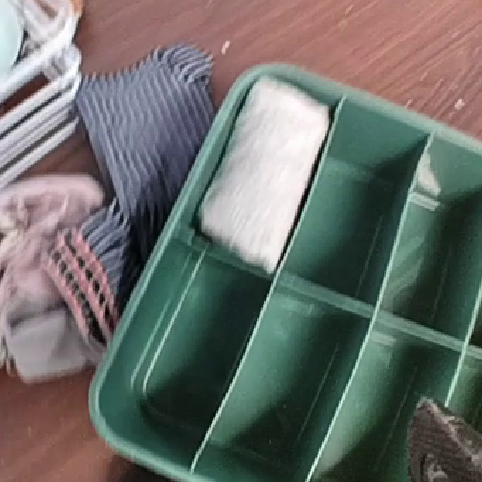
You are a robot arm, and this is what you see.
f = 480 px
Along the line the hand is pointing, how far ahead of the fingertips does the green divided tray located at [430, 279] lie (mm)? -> 194 mm
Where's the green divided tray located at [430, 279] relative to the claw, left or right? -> right
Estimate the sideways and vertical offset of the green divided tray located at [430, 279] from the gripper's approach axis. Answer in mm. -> 166 mm to the right, then 102 mm down
